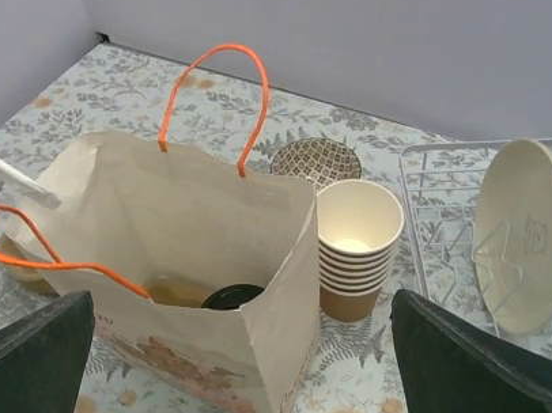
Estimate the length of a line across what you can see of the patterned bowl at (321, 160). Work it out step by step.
Real size ≈ 11.4 cm
Edges: (280, 149), (360, 176)
Size in the image = sqrt((360 - 280)^2 + (176 - 149)^2) = 84 px
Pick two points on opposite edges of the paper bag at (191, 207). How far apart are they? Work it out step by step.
Real size ≈ 24.6 cm
Edges: (96, 133), (318, 306)
Size in the image = sqrt((318 - 96)^2 + (306 - 133)^2) = 281 px
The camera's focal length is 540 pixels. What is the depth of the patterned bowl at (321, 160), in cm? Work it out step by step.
Depth = focal length * real size / size in the image = 540 * 11.4 / 84 = 73.3 cm
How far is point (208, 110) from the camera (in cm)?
88.7
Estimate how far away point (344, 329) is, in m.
0.61
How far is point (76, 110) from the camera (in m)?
0.93
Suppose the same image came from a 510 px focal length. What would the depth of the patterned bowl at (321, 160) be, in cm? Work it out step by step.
Depth = focal length * real size / size in the image = 510 * 11.4 / 84 = 69.2 cm
